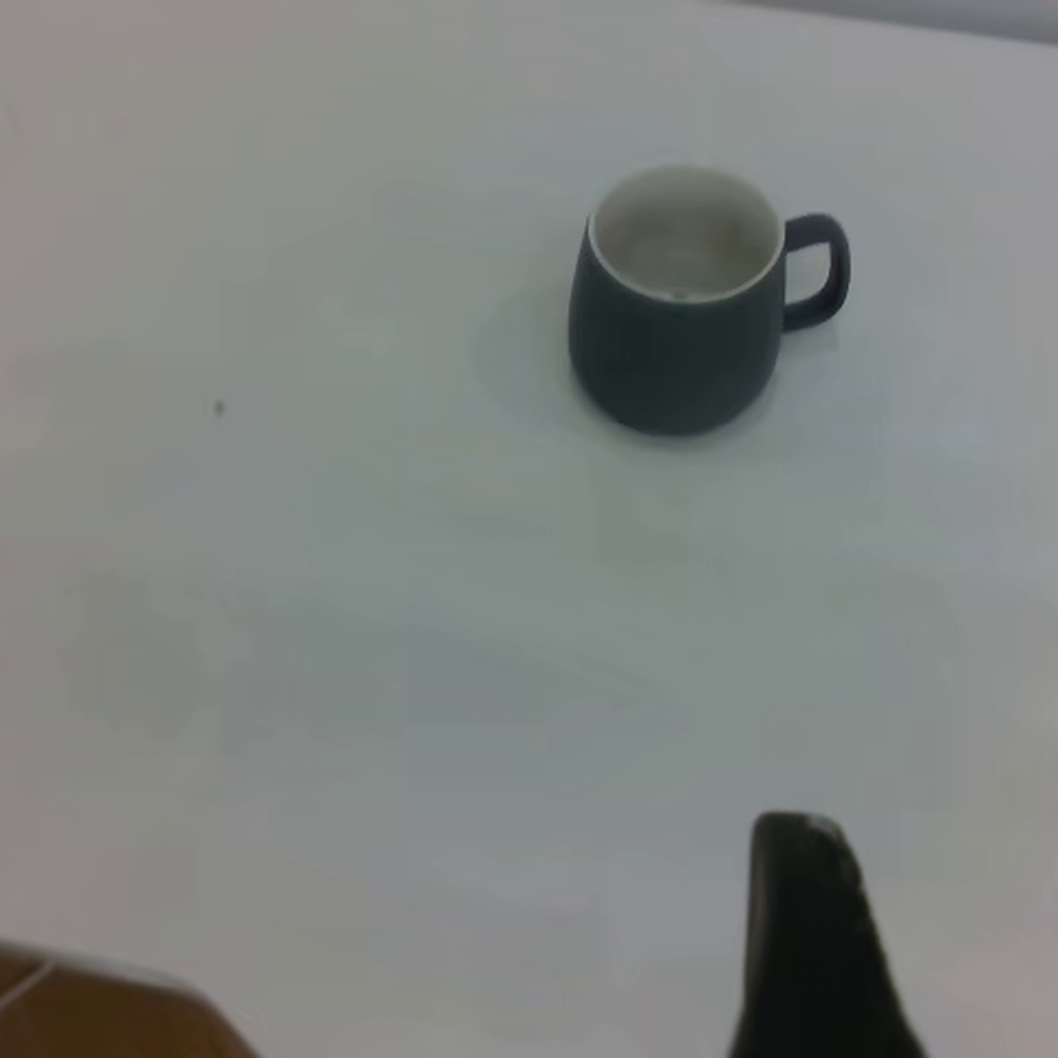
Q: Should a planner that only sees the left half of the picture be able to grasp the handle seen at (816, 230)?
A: No.
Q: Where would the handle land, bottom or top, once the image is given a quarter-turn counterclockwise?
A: Top.
